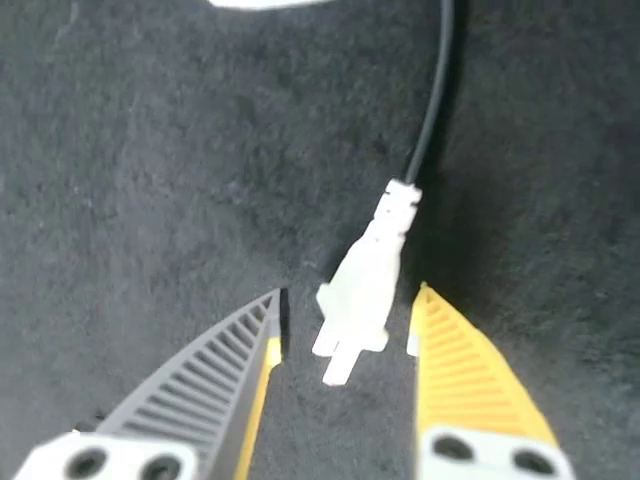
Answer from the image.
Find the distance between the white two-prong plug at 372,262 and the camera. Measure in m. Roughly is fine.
Roughly 0.12 metres
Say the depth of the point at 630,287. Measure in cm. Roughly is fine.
Roughly 11 centimetres
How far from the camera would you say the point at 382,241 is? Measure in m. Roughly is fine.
Roughly 0.12 metres
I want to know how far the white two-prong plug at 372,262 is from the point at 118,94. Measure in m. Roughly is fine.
Roughly 0.10 metres
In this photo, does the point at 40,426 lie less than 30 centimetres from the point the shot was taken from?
Yes
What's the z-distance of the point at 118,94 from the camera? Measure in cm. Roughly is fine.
Roughly 14 centimetres
